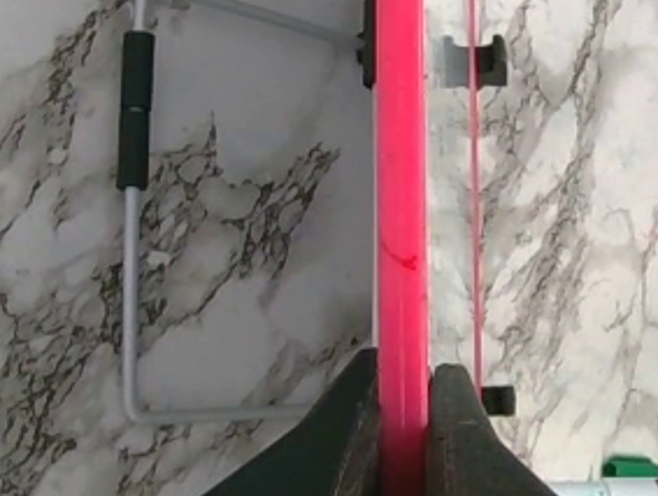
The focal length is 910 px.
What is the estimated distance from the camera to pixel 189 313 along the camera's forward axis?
13.02 inches

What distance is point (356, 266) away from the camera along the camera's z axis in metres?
0.376

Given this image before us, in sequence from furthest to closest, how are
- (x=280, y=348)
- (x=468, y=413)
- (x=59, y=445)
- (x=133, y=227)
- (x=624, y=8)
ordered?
(x=624, y=8) > (x=280, y=348) > (x=133, y=227) > (x=59, y=445) > (x=468, y=413)

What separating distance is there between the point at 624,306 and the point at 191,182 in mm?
264

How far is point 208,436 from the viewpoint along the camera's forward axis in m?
0.331

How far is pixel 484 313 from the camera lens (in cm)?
42.0

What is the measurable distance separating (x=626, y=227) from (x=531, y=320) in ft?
0.323

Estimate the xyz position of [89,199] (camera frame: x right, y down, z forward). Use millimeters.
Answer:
(-78, -16, 313)

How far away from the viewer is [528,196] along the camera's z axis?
0.446 metres

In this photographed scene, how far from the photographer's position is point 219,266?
1.114 feet

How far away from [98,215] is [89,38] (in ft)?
0.196

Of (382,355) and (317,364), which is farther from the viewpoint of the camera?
(317,364)

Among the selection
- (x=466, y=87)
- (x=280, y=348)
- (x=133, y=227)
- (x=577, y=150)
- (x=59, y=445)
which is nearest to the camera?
(x=59, y=445)

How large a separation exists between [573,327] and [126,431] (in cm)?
24.2

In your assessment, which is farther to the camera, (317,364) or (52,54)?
(317,364)

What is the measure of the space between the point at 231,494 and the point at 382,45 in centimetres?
6.0

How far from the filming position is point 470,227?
420mm

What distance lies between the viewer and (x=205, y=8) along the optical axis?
0.347 meters

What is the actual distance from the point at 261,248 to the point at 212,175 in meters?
0.033

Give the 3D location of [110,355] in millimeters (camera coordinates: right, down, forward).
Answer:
(-71, 36, 312)

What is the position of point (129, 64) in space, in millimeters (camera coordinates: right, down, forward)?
(-67, -63, 324)

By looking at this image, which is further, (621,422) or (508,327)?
(621,422)

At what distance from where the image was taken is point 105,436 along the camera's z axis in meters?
0.308
